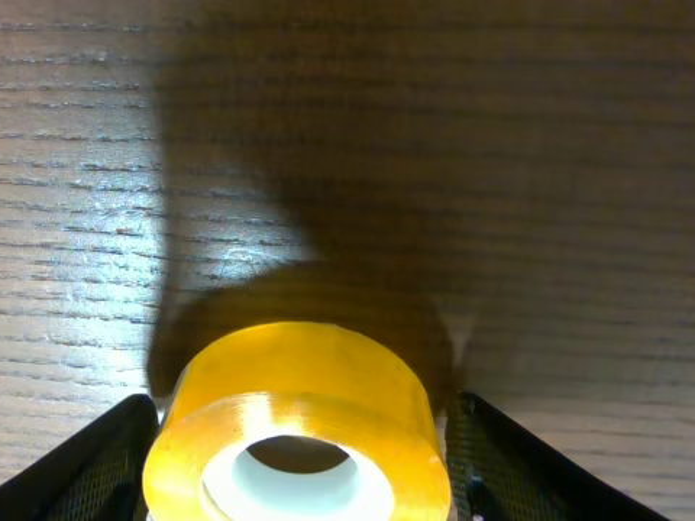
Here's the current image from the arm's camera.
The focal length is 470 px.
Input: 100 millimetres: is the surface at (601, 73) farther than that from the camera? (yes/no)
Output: no
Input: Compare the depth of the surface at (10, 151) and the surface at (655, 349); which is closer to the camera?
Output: surface at (10, 151)
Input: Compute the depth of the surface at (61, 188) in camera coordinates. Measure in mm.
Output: 74
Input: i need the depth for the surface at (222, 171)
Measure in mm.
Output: 74
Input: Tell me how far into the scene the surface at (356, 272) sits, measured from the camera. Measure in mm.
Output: 84
